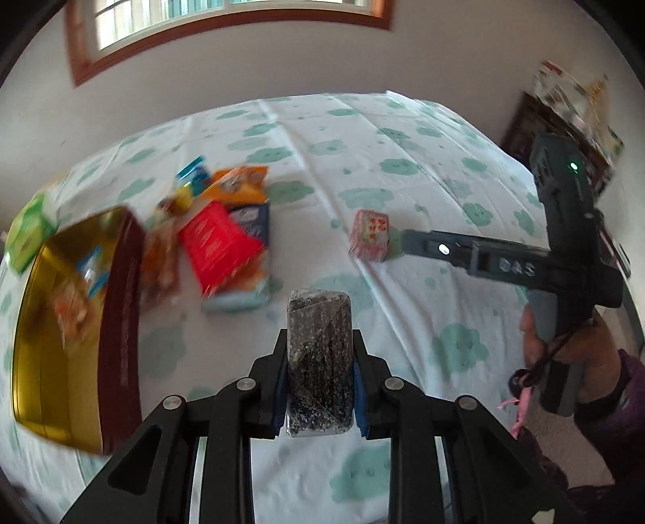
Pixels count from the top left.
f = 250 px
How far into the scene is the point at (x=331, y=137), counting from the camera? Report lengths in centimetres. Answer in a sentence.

The camera is 36.2 centimeters from the point at (x=331, y=137).

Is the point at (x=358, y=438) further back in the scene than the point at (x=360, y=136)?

No

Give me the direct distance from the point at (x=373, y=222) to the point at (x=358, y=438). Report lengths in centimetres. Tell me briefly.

About 18.6 centimeters, straight-line.

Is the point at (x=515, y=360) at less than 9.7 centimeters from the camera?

No

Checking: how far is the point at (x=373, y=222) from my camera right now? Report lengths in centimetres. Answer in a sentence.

It's about 22.8 centimeters away.

